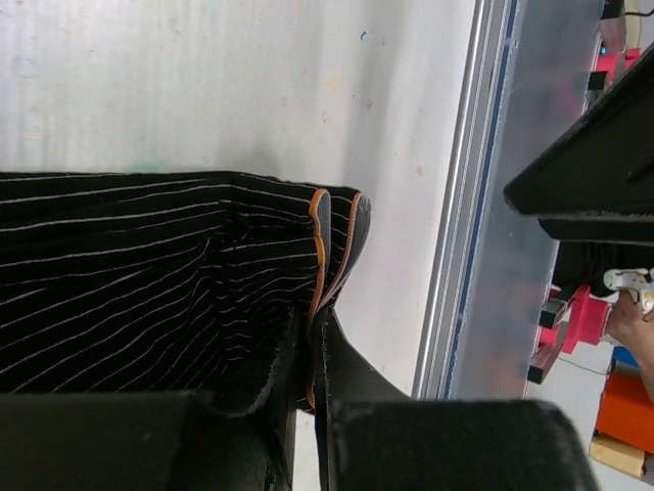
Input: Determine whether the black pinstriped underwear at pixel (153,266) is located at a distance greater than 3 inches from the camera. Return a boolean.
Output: true
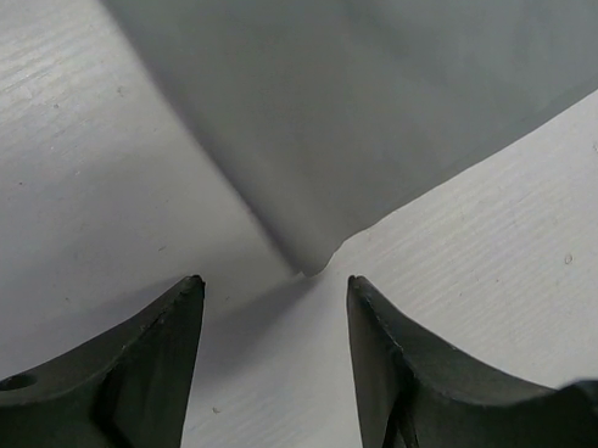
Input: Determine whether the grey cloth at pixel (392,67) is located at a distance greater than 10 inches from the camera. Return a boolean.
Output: false
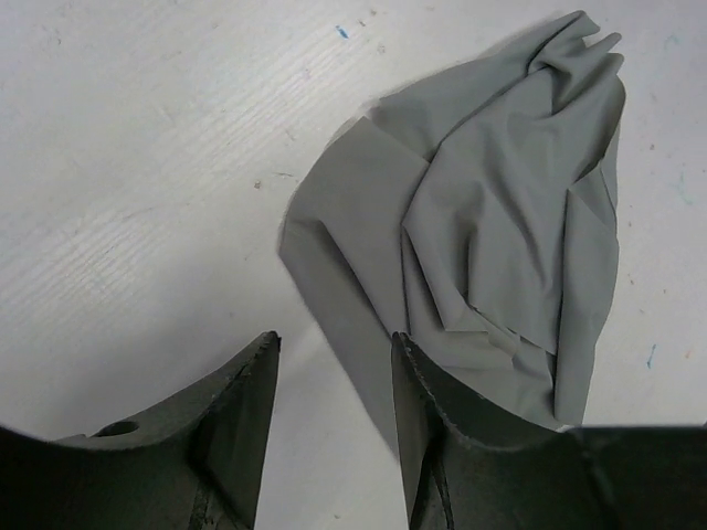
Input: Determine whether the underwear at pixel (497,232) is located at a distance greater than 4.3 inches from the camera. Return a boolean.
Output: true
